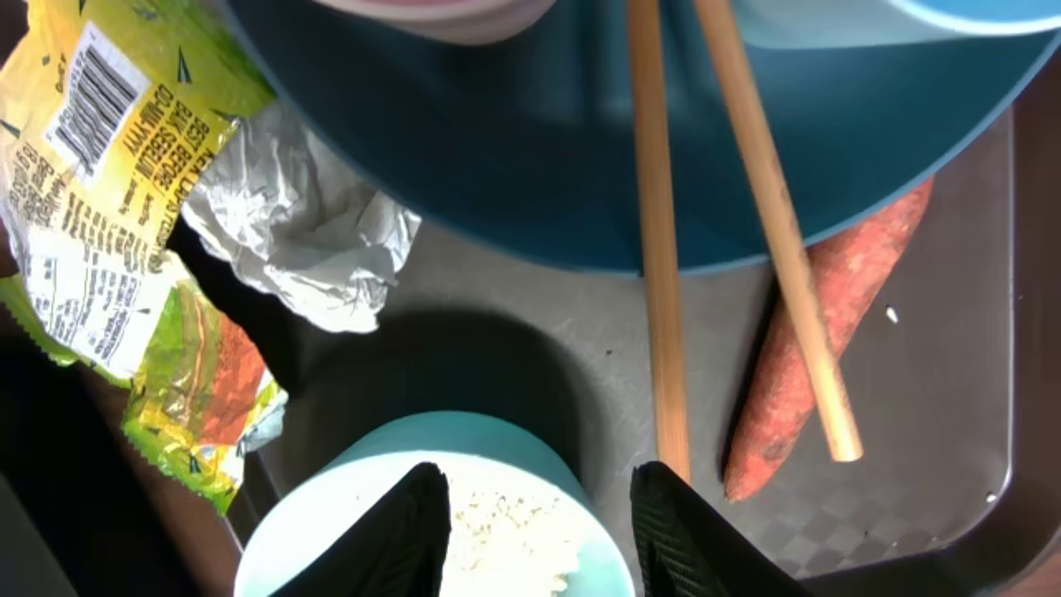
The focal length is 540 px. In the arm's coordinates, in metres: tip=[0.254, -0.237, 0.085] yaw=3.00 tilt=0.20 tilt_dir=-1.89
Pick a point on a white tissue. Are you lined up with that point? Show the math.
White tissue: pixel (307, 229)
Where the gripper would land: (522, 330)
Gap right in the image ~ -0.059 m
Gap up in the image ~ 0.037 m
Image right, in the arm's axes = (cos(yaw), sin(yaw)) = (cos(3.00), sin(3.00)) = (-0.990, 0.141)
Image up, in the arm's axes = (-sin(yaw), cos(yaw)) = (-0.141, -0.990)
Move = gap right * image right + gap up * image up = -0.059 * (-0.990, 0.141) + 0.037 * (-0.141, -0.990) = (0.053, -0.045) m
New position = tip + move = (0.254, -0.237) + (0.053, -0.045) = (0.307, -0.282) m
Length of the move = sqrt(0.053**2 + (-0.045)**2) = 0.070 m
Lined up (within 0.02 m)? 0.070 >= 0.02, so no
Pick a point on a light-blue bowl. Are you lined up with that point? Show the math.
Light-blue bowl: pixel (461, 440)
Where the gripper would land: (522, 330)
Gap right in the image ~ -0.018 m
Gap up in the image ~ -0.022 m
Image right, in the arm's axes = (cos(yaw), sin(yaw)) = (cos(3.00), sin(3.00)) = (-0.990, 0.141)
Image up, in the arm's axes = (-sin(yaw), cos(yaw)) = (-0.141, -0.990)
Move = gap right * image right + gap up * image up = -0.018 * (-0.990, 0.141) + (-0.022) * (-0.141, -0.990) = (0.021, 0.019) m
New position = tip + move = (0.254, -0.237) + (0.021, 0.019) = (0.275, -0.218) m
Length of the move = sqrt(0.021**2 + 0.019**2) = 0.028 m
Lined up (within 0.02 m)? 0.028 >= 0.02, so no
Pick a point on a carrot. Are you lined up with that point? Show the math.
Carrot: pixel (852, 257)
Where the gripper would land: (522, 330)
Gap right in the image ~ 0.092 m
Gap up in the image ~ 0.031 m
Image right, in the arm's axes = (cos(yaw), sin(yaw)) = (cos(3.00), sin(3.00)) = (-0.990, 0.141)
Image up, in the arm's axes = (-sin(yaw), cos(yaw)) = (-0.141, -0.990)
Move = gap right * image right + gap up * image up = 0.092 * (-0.990, 0.141) + 0.031 * (-0.141, -0.990) = (-0.095, -0.018) m
New position = tip + move = (0.254, -0.237) + (-0.095, -0.018) = (0.159, -0.255) m
Length of the move = sqrt((-0.095)**2 + (-0.018)**2) = 0.097 m
Lined up (within 0.02 m)? 0.097 >= 0.02, so no
